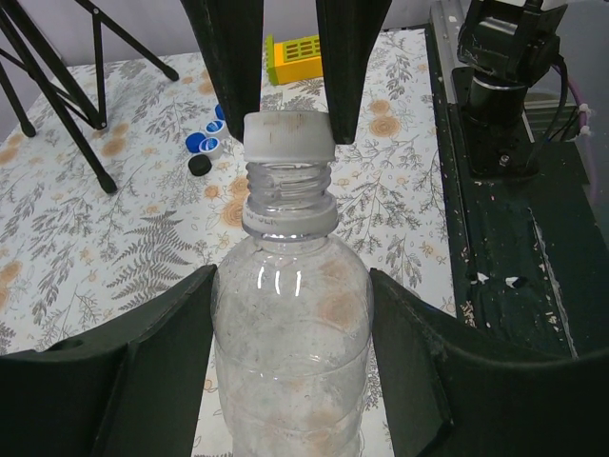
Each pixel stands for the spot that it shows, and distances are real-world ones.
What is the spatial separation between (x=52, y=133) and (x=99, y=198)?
0.711 feet

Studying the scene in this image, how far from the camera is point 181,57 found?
686 millimetres

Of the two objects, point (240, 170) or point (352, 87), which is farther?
point (240, 170)

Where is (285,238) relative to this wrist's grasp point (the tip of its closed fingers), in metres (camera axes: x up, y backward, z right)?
(0.016, 0.036, -0.002)

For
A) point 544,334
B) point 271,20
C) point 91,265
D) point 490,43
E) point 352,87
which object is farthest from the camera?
point 271,20

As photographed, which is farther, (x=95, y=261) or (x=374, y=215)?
(x=95, y=261)

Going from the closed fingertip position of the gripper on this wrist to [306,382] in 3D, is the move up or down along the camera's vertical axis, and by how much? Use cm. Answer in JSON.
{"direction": "down", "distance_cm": 2.9}

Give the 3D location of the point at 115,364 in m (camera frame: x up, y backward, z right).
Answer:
(-0.024, -0.067, -0.033)

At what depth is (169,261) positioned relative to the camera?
0.428 m

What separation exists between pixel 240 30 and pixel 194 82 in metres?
0.582

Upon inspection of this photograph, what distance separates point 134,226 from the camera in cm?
46.9

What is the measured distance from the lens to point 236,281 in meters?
0.121

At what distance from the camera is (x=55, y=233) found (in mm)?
487

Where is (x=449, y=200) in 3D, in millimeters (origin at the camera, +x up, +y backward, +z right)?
(36, -419, 172)

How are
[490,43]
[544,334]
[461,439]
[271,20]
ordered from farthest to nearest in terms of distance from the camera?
[271,20]
[490,43]
[544,334]
[461,439]

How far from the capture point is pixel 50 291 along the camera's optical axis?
0.434 meters

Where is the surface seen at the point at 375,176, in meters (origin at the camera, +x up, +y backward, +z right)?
(0.066, -0.446, 0.094)

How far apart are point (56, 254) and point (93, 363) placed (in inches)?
19.14

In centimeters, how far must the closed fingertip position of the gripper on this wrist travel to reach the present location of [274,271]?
3.4

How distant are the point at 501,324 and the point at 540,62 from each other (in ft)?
0.846

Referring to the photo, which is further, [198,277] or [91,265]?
[91,265]

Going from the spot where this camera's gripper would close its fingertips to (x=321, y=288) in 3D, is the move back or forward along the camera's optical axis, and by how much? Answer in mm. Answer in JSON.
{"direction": "back", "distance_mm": 32}

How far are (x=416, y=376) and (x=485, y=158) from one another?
1.328 feet

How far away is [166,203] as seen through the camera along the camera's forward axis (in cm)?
48.1

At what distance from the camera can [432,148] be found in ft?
1.491

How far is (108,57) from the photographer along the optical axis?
0.764 meters

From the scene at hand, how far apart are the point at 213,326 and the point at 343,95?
90 mm
